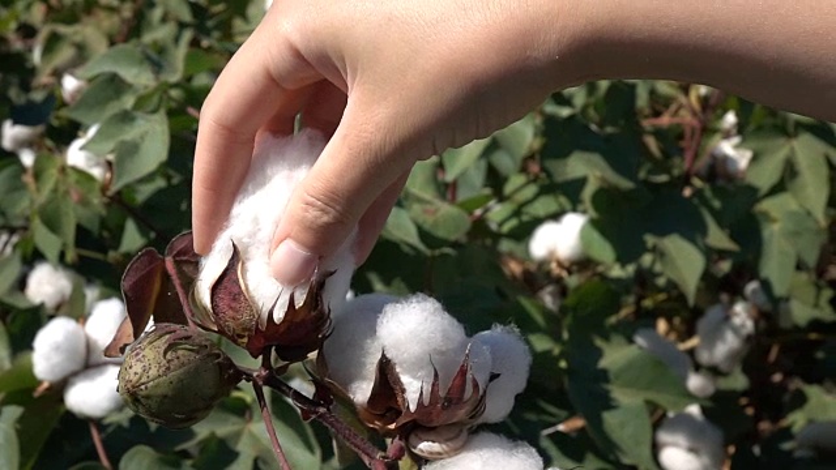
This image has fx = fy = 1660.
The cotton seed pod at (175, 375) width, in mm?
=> 34
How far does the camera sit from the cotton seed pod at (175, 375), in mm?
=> 545
